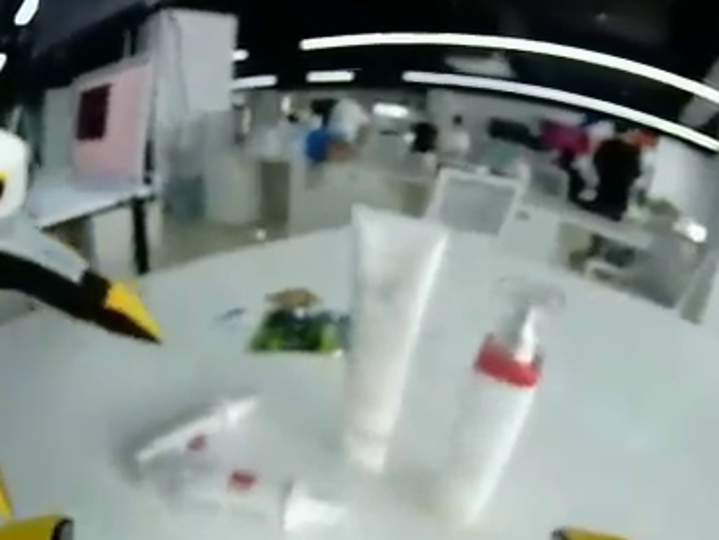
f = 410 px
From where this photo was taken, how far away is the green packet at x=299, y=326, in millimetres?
It's roughly 489 millimetres from the lens.
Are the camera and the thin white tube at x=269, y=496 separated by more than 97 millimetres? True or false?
True.
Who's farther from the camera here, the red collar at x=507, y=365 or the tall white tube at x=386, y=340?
The tall white tube lies farther out.
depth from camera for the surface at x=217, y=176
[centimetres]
I'd estimate 358.3 centimetres.
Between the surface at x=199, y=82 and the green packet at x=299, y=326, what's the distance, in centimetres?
They're about 394.8 centimetres apart.
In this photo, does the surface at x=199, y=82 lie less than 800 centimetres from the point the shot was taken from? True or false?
True.
